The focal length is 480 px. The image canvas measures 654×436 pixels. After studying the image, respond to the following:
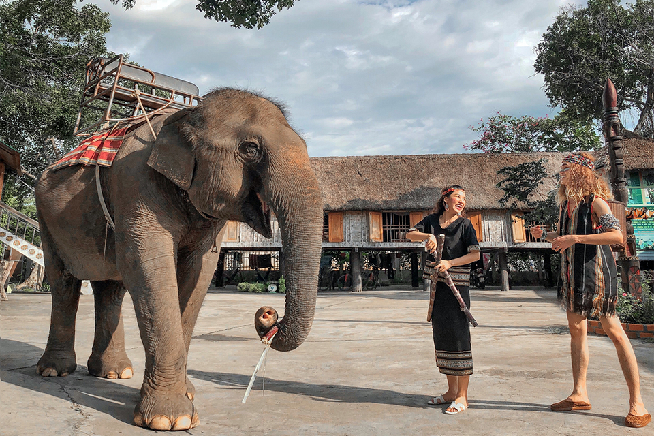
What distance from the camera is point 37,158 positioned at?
17.9 m

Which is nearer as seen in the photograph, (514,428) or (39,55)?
(514,428)

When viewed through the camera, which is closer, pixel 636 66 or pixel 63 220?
pixel 63 220

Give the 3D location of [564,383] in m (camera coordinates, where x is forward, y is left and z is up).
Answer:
(3.99, -1.96, -1.37)

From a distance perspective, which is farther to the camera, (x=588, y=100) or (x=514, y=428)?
(x=588, y=100)

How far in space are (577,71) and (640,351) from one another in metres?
15.4

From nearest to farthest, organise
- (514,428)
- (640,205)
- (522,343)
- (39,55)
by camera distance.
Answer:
(514,428) < (522,343) < (39,55) < (640,205)

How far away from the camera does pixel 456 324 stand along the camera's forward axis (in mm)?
3430

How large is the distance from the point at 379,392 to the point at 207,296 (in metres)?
14.5

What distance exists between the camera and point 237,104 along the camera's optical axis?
9.89 ft

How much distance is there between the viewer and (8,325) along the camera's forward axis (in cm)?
769

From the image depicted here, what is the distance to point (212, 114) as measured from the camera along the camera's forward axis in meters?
3.00

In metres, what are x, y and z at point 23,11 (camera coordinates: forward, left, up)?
(13.00, 8.16, 5.56)

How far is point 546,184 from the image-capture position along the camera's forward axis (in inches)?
893

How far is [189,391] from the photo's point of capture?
3.28m

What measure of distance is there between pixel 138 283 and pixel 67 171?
1525 millimetres

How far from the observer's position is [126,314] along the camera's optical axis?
10859 millimetres

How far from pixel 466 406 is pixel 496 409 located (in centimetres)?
19

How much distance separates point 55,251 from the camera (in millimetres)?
4168

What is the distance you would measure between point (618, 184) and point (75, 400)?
765 cm

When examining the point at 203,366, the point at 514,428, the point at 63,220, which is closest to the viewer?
the point at 514,428

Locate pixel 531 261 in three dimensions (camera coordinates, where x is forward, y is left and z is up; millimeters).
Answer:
(33594, -14181, -3054)

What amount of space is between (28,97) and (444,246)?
41.8 ft
